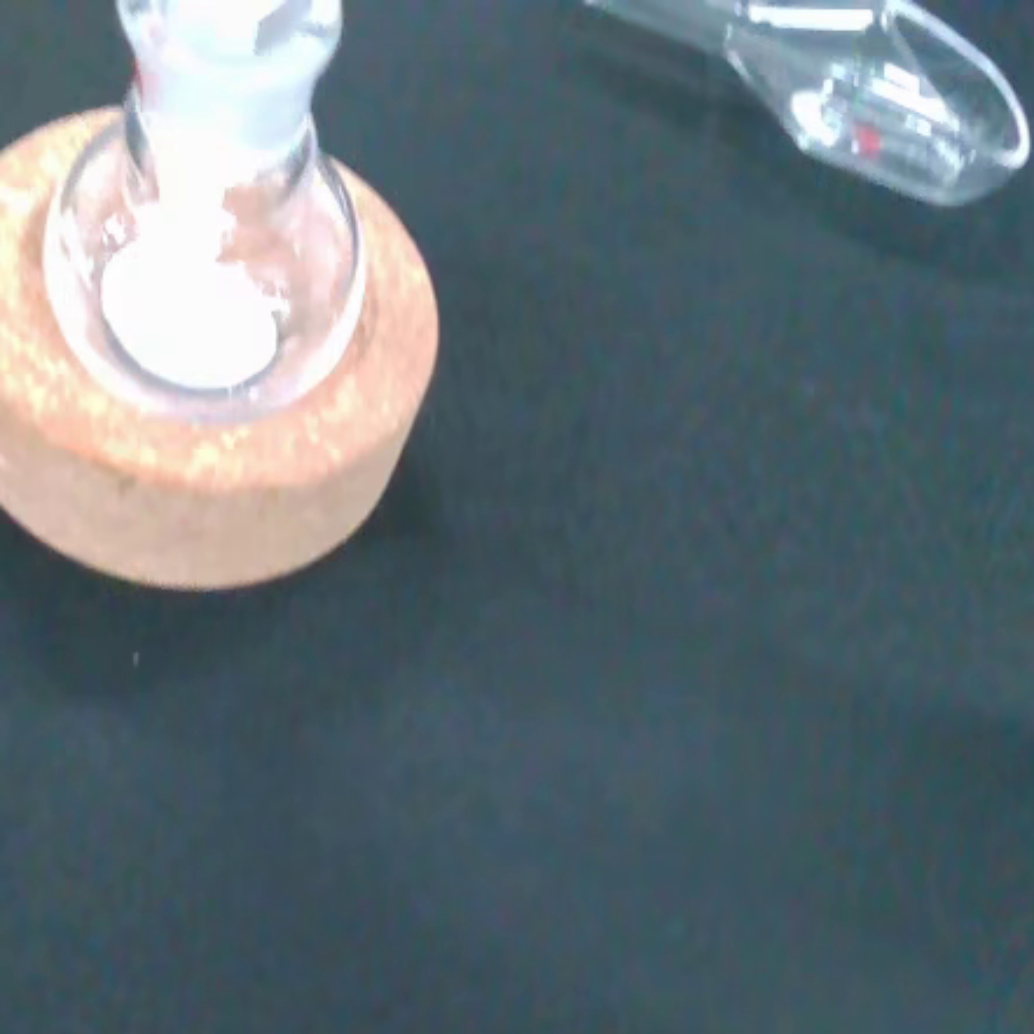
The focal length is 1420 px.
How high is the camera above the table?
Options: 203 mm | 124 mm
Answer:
203 mm
